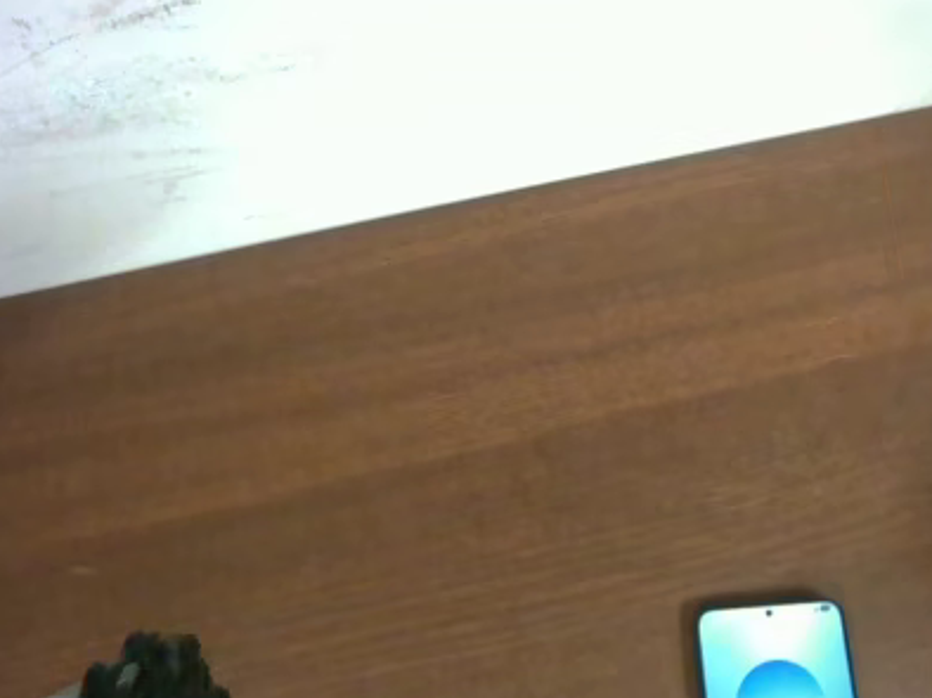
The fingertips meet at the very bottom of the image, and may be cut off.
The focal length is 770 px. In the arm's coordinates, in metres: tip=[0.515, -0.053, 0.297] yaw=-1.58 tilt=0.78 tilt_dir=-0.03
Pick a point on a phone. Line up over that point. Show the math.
Phone: at (777, 661)
Spot straight below the gripper: (568, 662)
Offset right in the picture ≈ 0.103 m
Offset up in the picture ≈ 0.001 m
Picture right, in the arm's axes = (cos(yaw), sin(yaw)) = (cos(-1.58), sin(-1.58)) = (-0.009, -1.000)
Picture up, in the arm's axes = (-sin(yaw), cos(yaw)) = (1.000, -0.009)
Move = offset right × picture right + offset up × picture up = 0.103 × (-0.009, -1.000) + 0.001 × (1.000, -0.009) = (0.000, -0.103) m
Target = tip + move = (0.515, -0.053) + (0.000, -0.103) = (0.515, -0.156) m
Length of the move = √(0.000² + (-0.103)²) = 0.103 m
Already lined up (within 0.02 m)? 0.103 ≥ 0.02, so no
